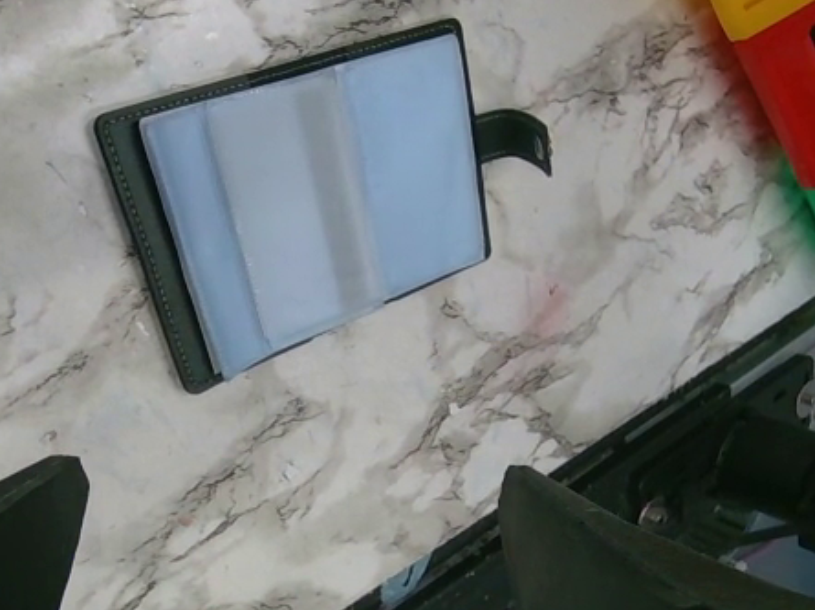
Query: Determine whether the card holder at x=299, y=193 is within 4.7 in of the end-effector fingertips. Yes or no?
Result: no
